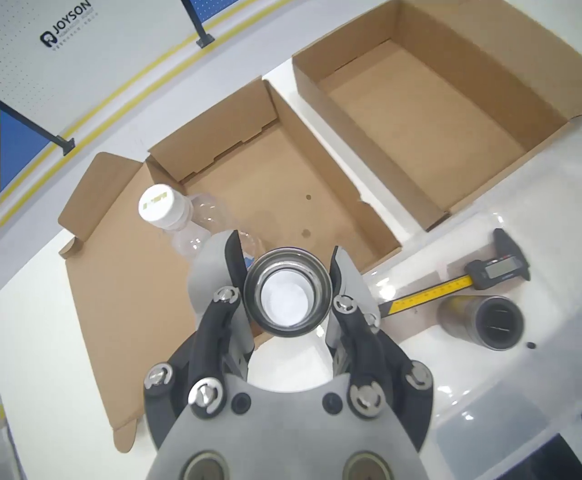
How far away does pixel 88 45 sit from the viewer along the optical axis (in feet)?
4.435

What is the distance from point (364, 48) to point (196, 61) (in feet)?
6.263

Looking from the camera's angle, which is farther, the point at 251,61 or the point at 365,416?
the point at 251,61

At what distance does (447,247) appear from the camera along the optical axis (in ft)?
0.911

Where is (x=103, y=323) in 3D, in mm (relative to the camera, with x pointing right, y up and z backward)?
(-289, -118, -329)

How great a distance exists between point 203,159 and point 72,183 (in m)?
1.977

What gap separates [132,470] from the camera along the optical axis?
0.285 metres

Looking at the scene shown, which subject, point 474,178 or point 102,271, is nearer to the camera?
point 474,178

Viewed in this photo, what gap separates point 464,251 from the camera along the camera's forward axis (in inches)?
10.74

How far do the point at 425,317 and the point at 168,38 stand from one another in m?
2.468

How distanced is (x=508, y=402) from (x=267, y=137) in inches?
19.41

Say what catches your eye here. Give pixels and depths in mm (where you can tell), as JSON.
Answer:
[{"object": "white cap", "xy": [163, 206], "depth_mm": 149}, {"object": "short metal sleeve", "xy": [253, 296]}, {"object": "yellow caliper", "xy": [432, 294], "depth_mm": 261}]

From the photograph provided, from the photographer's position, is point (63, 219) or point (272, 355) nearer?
point (272, 355)

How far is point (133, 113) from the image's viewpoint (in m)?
1.624

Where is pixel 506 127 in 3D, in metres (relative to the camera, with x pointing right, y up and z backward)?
(0.324, 0.180, -0.291)

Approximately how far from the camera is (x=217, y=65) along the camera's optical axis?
5.178 ft

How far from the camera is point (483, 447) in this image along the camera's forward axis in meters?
0.220

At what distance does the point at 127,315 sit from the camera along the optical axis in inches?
12.26
